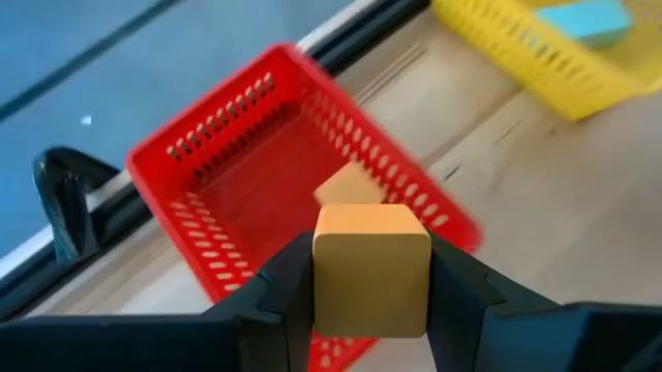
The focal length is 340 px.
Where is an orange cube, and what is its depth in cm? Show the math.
Position in the image: (371, 271)
Edge pixels: (313, 270), (429, 270)
Size in pixels = 429 - 313 = 116 px
Real size ~ 2.9 cm
Depth = focal length * real size / size in pixels = 340 * 2.9 / 116 = 8.5 cm
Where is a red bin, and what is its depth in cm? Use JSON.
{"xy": [222, 171], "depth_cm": 22.7}
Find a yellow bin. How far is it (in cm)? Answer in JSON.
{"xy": [538, 52], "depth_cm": 19.4}
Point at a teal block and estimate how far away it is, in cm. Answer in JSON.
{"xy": [587, 20], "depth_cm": 21.4}
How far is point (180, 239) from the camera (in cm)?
16.1
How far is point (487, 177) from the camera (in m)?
0.211
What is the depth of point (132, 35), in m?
1.403
